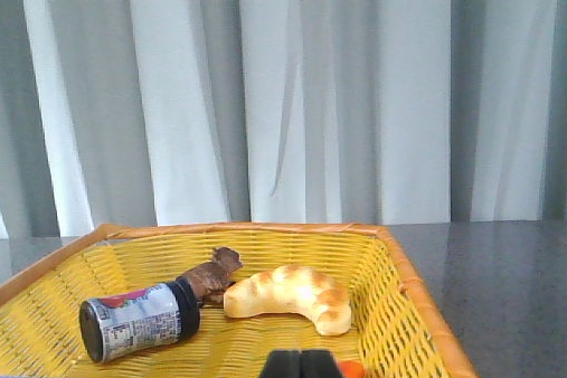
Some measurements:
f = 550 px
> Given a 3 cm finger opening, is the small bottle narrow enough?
No
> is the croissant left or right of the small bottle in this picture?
right
